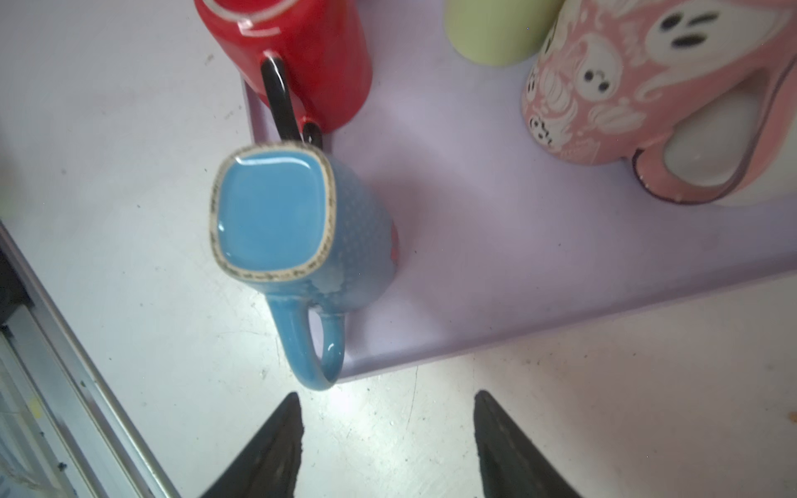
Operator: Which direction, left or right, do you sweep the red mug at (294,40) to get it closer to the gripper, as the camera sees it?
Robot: right
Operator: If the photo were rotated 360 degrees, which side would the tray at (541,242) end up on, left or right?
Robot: right
